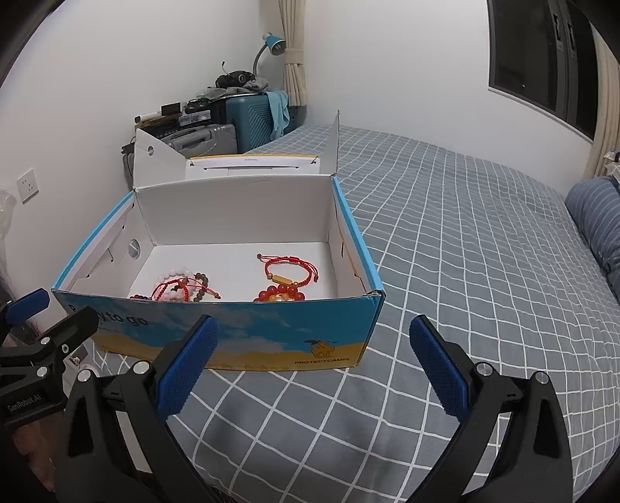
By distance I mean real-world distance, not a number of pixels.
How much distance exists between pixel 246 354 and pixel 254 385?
0.042m

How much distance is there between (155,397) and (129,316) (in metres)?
0.153

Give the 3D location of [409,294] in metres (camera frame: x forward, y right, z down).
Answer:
(0.309, 0.128, 0.059)

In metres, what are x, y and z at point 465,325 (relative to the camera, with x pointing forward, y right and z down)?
(0.261, 0.198, 0.098)

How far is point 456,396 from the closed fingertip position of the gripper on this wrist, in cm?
8.5

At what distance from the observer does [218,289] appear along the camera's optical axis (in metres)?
0.306

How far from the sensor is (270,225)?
1.229 ft

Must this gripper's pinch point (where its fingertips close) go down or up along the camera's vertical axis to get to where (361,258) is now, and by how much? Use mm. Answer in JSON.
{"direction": "up", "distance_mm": 31}

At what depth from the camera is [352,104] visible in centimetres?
108.3

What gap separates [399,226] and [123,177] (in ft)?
3.308

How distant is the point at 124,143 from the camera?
64.4cm

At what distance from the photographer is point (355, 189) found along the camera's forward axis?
0.629 metres

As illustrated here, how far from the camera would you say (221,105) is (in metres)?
0.849

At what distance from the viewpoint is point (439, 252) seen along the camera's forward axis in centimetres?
39.9

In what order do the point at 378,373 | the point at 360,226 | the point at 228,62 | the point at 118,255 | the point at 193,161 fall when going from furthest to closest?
the point at 228,62 > the point at 193,161 > the point at 360,226 > the point at 118,255 > the point at 378,373

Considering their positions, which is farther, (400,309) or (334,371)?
(400,309)

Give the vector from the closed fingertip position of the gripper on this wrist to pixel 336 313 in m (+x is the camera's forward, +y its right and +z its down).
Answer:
(0.035, 0.013, 0.007)

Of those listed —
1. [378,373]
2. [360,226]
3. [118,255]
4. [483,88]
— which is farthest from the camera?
[483,88]

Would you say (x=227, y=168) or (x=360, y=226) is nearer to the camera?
(x=360, y=226)

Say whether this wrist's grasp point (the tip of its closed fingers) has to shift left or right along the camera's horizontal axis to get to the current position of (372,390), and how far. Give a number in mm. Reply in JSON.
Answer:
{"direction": "right", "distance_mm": 55}

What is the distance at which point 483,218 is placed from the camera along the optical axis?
0.548 meters

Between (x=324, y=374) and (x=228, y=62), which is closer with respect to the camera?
(x=324, y=374)

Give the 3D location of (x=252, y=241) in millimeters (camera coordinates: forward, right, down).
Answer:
(389, -107, -18)

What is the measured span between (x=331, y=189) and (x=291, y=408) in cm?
28.8

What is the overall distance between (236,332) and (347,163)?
0.783 metres

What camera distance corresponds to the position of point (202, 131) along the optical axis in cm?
75.5

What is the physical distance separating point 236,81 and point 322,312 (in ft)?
3.758
